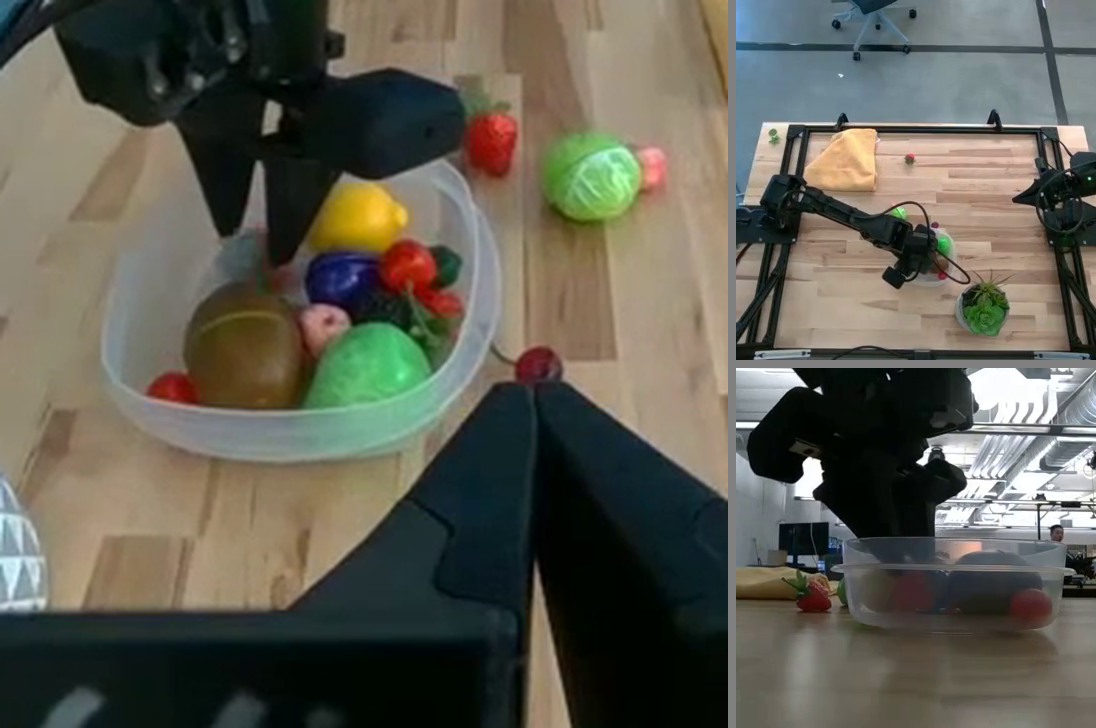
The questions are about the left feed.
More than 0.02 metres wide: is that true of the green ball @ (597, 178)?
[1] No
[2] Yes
2
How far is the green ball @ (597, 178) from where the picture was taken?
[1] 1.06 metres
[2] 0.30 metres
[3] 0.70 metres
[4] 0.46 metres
4
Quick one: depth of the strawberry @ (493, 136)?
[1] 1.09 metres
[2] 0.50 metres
2
